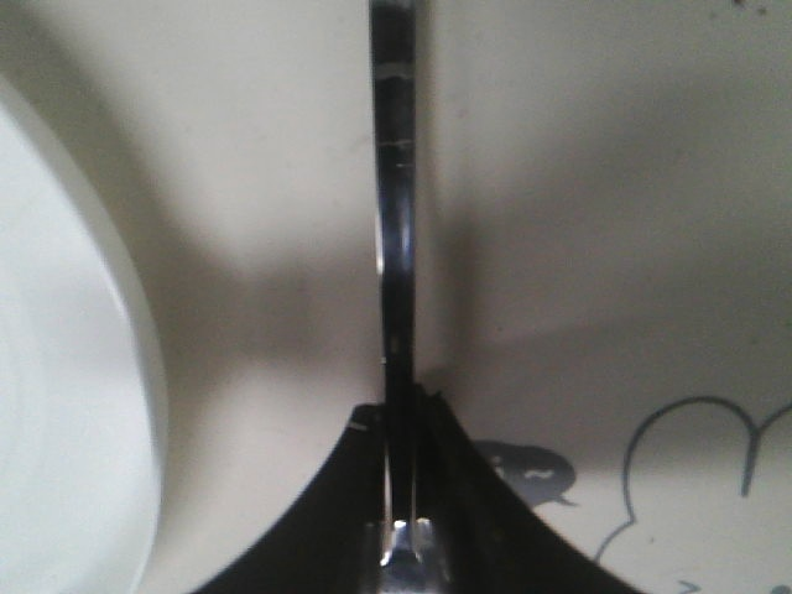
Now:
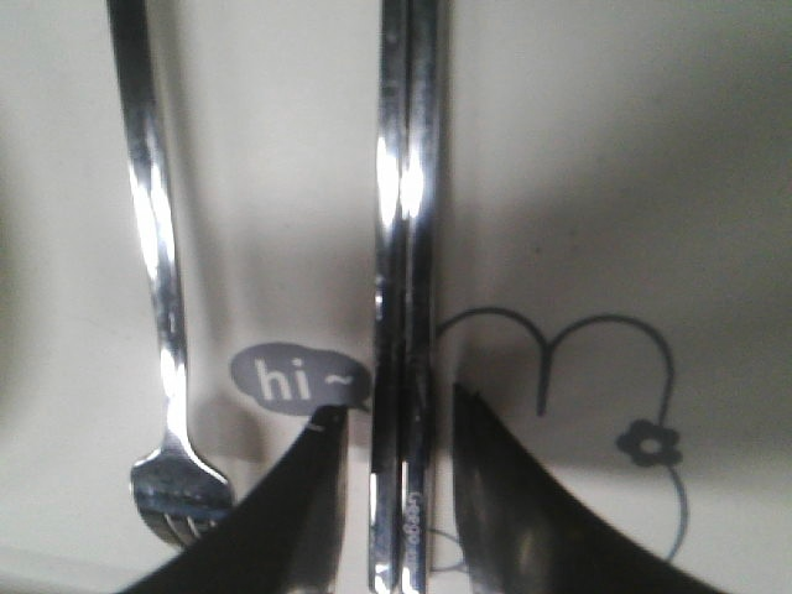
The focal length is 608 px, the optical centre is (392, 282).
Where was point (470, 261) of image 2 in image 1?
[684, 356]
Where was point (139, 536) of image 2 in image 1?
out of view
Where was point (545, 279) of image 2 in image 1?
[757, 369]
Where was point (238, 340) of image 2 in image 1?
hidden
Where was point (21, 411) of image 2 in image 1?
[190, 525]
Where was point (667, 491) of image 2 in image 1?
out of view
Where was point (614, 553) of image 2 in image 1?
on the gripper
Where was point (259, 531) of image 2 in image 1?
on the gripper
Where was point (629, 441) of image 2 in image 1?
out of view
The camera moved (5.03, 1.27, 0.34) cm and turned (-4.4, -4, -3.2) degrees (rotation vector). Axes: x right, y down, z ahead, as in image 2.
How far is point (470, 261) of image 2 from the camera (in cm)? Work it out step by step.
Match in image 1: (684, 356)
Lens distortion: small
Without the rotation = (684, 356) rotated by (4.4, 4, 3.2) degrees = (732, 329)
Disparity in x = 732 - 470 = 262 px
Pixels from centre = 732 - 392 = 340 px
Depth = (focal length · move right - pixels from centre · move ahead) / disparity = (608 · 5.03 - 340 · 0.34) / 262 = (3058.24 - 115.6) / 262 = 2942.64 / 262 = 11.2 cm
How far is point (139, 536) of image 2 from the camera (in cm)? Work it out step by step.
Match in image 1: out of view, so can't triangulate
Estimated depth ≈ 16.1 cm
